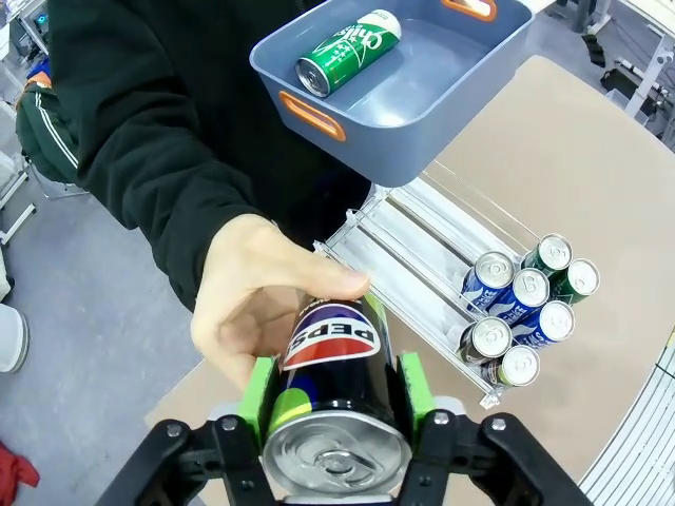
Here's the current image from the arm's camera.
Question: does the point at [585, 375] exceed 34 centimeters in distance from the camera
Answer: yes

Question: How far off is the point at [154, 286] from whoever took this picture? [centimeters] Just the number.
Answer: 165.4

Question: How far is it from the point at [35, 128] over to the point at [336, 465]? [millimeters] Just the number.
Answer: 2051

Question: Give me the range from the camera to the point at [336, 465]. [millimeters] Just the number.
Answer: 107

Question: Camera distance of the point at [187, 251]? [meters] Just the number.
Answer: 0.260

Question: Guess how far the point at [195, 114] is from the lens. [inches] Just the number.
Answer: 16.2

